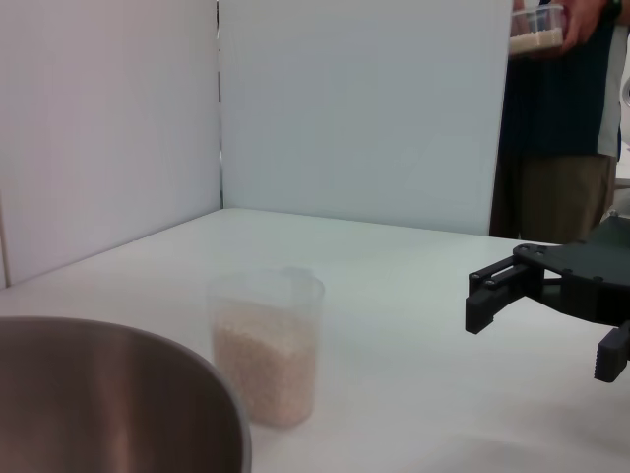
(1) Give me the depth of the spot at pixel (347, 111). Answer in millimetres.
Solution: Roughly 834 mm.
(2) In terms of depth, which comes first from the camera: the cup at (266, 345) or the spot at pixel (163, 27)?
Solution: The cup at (266, 345).
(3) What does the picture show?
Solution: A clear cup of rice-like grains stands on a white surface between a round metallic container and a black gripper, with someone partly visible behind a white panel.
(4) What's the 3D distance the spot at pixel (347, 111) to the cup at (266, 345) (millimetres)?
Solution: Roughly 562 mm.
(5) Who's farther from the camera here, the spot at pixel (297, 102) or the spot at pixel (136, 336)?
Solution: The spot at pixel (297, 102).
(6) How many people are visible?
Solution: One person
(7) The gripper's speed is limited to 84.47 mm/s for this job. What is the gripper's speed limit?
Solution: The gripper's speed limit is 84.47 mm/s.
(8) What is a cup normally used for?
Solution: It is normally used for holding drinks or portions of food.
